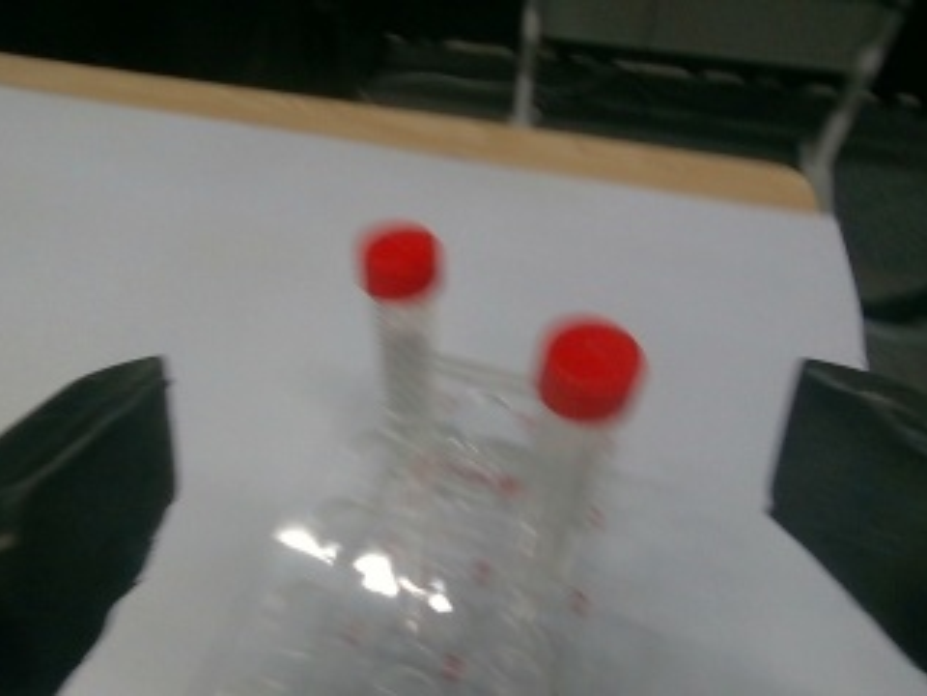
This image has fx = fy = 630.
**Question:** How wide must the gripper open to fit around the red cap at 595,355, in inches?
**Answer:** 0.7in

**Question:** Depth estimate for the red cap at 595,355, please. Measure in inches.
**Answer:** 5.0in

